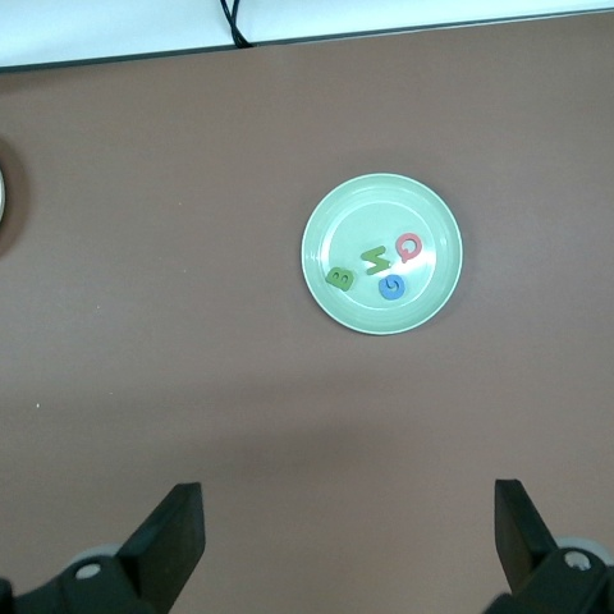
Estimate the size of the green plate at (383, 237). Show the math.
True size ≈ 19.8 cm
Edge pixels: (382, 174), (382, 334)
Apparent size = 334 − 174 = 160 px
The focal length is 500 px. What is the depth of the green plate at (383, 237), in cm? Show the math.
Distance = focal length × true size / apparent size = 500 × 19.8 / 160 = 61.9 cm
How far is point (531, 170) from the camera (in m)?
0.63
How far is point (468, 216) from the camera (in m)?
0.63
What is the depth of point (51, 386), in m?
0.64
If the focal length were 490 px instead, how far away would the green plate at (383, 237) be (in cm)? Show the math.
Distance = focal length × true size / apparent size = 490 × 19.8 / 160 = 60.6 cm
